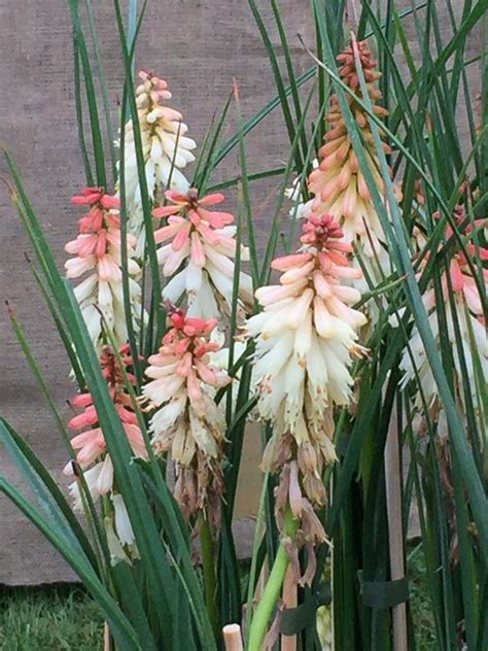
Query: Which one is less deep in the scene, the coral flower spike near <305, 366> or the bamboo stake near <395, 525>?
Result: The coral flower spike
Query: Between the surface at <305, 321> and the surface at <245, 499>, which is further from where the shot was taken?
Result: The surface at <245, 499>
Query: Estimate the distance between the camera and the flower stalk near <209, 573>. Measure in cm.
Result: About 93 cm
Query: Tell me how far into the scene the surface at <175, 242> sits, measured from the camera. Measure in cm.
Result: About 92 cm
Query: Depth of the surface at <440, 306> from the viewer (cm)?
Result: About 88 cm
